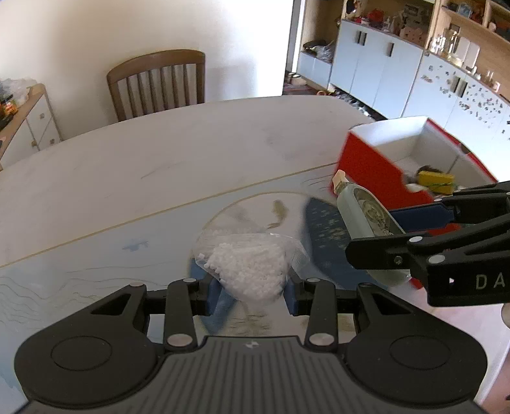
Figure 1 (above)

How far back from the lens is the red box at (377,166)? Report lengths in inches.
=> 10.6 inches
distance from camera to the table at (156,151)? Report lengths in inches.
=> 15.7 inches
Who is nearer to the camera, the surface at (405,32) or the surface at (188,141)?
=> the surface at (188,141)
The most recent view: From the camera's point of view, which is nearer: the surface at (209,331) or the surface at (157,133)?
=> the surface at (209,331)
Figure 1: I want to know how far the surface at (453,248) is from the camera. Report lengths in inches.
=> 3.1 inches
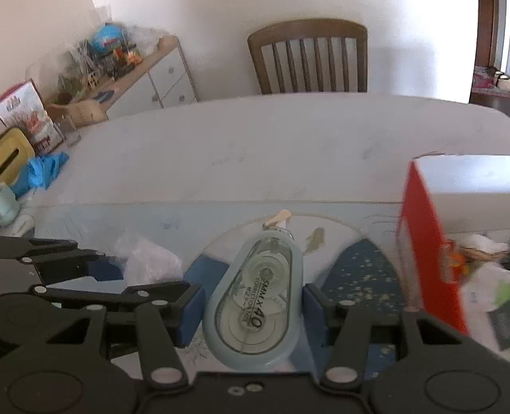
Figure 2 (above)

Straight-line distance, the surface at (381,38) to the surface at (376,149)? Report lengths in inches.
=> 34.9 inches
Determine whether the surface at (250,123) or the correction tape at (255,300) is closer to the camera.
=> the correction tape at (255,300)
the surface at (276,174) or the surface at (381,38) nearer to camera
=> the surface at (276,174)
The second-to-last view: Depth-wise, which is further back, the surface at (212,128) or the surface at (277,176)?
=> the surface at (212,128)
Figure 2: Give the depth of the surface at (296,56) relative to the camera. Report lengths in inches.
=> 41.6 inches
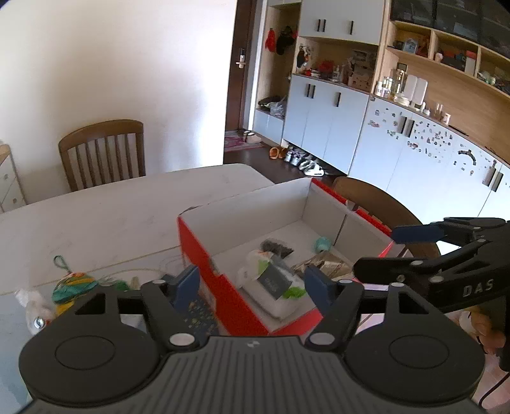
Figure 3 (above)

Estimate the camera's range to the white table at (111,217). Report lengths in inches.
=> 18.3 inches
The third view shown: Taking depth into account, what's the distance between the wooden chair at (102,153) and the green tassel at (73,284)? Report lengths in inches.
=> 38.7 inches
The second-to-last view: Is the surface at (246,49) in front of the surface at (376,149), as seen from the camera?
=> no
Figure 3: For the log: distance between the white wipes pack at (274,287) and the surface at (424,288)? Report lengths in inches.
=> 9.7 inches
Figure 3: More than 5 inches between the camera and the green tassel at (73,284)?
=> yes
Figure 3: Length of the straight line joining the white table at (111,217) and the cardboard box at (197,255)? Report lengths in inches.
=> 11.7 inches
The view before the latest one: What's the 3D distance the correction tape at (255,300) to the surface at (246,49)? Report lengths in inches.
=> 48.1 inches
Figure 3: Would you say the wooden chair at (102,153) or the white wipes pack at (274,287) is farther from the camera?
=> the wooden chair
